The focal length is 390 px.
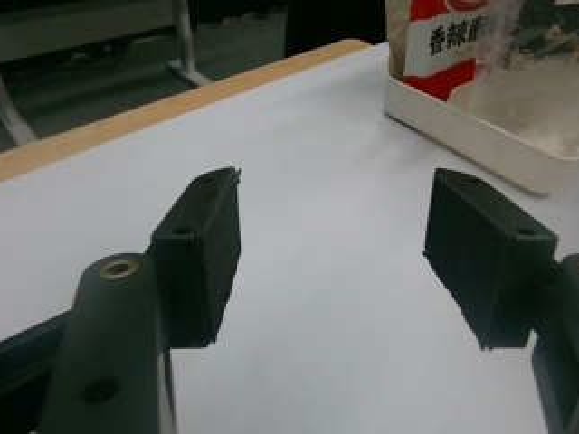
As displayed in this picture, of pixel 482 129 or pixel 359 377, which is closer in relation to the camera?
pixel 359 377

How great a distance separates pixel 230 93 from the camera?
512 millimetres

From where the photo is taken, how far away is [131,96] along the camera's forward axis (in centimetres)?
176.9

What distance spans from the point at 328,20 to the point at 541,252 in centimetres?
151.4

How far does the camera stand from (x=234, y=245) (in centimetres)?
10.0

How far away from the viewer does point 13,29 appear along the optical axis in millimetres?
1392

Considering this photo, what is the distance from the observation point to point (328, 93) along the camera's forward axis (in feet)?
1.650

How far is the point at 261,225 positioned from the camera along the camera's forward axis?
0.329 meters

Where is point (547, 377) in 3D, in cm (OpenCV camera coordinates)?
(4.8, 3.0, 7.0)

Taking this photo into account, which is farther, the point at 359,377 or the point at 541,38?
the point at 541,38

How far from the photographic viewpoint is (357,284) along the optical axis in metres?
0.290

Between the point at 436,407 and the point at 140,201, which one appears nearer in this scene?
the point at 436,407

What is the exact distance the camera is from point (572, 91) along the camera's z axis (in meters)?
0.406

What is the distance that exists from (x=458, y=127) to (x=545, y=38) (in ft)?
0.359

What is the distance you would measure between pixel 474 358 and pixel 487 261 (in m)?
0.208

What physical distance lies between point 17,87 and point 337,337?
6.718 feet

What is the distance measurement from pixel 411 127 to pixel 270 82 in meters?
0.193

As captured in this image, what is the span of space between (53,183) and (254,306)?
0.220 m

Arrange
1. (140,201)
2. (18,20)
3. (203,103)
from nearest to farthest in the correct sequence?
(140,201), (203,103), (18,20)

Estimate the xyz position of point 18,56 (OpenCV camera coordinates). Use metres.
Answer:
(-0.975, -0.579, 1.448)

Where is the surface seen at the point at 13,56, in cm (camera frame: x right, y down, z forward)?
(-98.6, -57.4, 143.7)

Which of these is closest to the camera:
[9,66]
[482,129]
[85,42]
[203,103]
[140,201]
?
[140,201]

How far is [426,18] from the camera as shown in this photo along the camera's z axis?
371 mm
